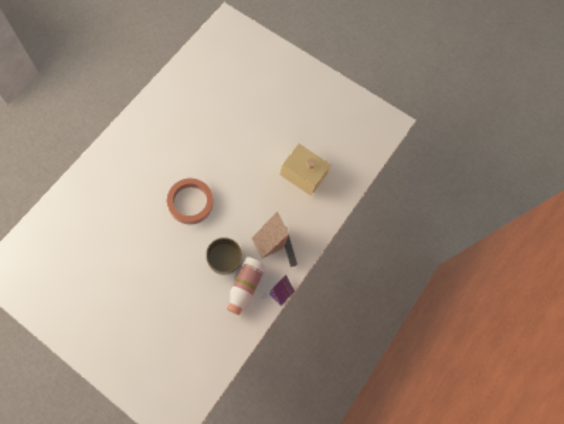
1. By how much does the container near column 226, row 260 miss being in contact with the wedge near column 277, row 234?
0.040 m.
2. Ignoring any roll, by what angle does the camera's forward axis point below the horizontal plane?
71 deg.
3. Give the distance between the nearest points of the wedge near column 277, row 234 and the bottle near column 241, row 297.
0.019 m.
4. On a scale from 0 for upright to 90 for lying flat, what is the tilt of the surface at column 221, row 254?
89 deg.
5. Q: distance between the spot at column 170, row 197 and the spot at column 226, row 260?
0.186 m.
